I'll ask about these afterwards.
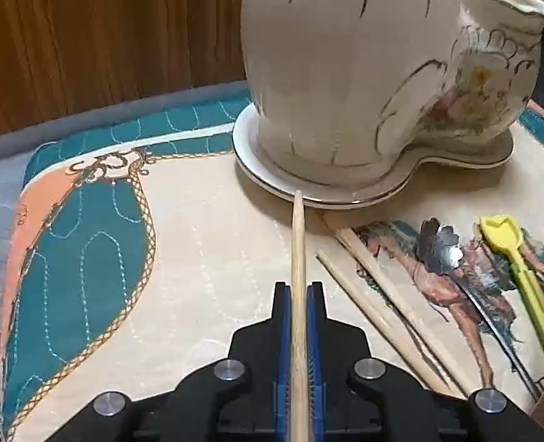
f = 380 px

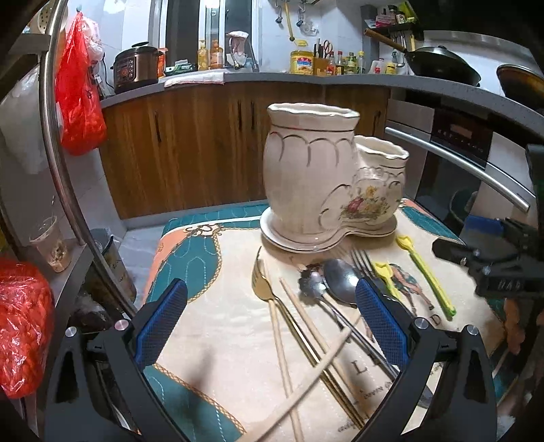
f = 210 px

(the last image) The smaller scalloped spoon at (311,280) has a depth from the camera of 7.2 inches.
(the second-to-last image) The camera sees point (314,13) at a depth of 4.6 inches.
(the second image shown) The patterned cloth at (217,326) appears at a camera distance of 6.2 inches.
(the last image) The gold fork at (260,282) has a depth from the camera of 7.9 inches.
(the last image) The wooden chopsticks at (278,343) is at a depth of 5.8 inches.
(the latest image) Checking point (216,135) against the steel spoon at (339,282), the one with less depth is the steel spoon at (339,282).
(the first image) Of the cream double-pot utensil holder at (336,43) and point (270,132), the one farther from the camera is point (270,132).
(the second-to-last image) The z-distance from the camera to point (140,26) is 34.1 inches.
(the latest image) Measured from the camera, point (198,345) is 5.6 inches away.
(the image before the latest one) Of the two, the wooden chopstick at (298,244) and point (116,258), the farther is point (116,258).
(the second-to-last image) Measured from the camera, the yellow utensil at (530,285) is 6.4 inches away.
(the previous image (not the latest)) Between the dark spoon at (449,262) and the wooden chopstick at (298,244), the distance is 3.5 inches.
